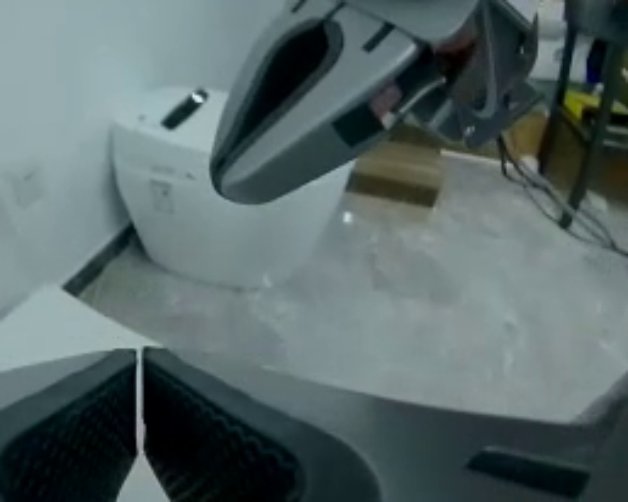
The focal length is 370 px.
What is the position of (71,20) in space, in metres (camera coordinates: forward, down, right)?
(0.661, -0.582, -0.566)

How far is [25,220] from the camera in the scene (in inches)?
28.56

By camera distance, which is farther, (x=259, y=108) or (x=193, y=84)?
(x=193, y=84)

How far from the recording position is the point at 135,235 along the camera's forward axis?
1.257 m

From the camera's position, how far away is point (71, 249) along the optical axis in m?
0.943

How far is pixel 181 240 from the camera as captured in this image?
1040 millimetres

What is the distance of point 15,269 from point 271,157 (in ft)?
1.895

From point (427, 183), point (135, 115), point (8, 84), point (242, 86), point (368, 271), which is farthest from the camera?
point (427, 183)

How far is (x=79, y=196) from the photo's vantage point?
901mm

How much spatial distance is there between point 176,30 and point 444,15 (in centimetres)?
138.3

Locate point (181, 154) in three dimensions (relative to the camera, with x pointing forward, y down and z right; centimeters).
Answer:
(85.4, -23.6, -31.7)

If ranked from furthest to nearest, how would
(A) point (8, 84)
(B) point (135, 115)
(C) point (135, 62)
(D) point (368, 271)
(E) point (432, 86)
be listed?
(D) point (368, 271)
(C) point (135, 62)
(B) point (135, 115)
(A) point (8, 84)
(E) point (432, 86)

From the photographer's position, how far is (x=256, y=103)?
182mm

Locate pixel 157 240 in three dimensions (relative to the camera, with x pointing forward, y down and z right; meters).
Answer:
(1.081, -0.022, -0.474)

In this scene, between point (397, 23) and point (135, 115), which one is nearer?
point (397, 23)

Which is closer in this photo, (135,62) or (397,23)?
(397,23)

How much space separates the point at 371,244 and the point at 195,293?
2.178 feet

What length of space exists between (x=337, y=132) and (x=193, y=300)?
3.522 ft

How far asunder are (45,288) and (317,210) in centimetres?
70.5

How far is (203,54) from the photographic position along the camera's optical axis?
1.411 meters

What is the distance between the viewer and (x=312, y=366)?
104.0 centimetres

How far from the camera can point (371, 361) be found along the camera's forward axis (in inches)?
42.62

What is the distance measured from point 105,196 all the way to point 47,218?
0.249 m
